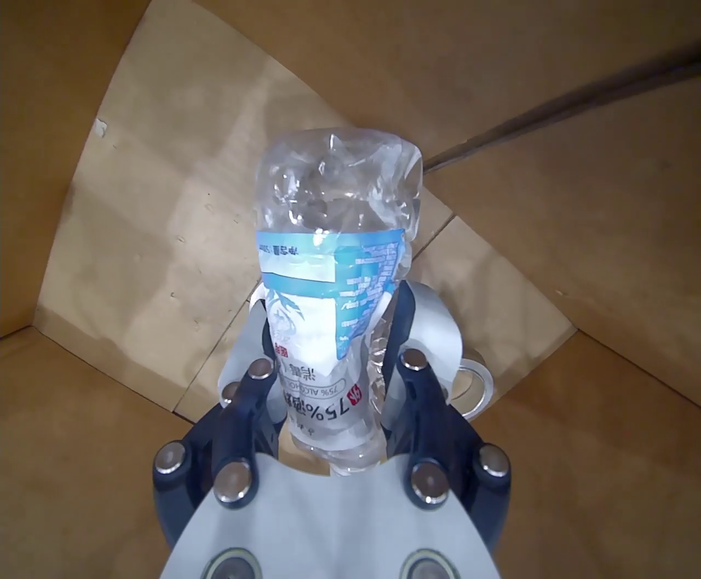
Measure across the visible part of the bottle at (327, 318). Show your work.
Actual size ≈ 12.2 cm
Edge pixels: (316, 453), (343, 128)
Apparent size = √((343 − 316)² + (453 − 128)²) = 326 px
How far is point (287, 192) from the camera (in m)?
0.085
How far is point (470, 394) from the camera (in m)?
0.167
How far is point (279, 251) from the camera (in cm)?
8.6
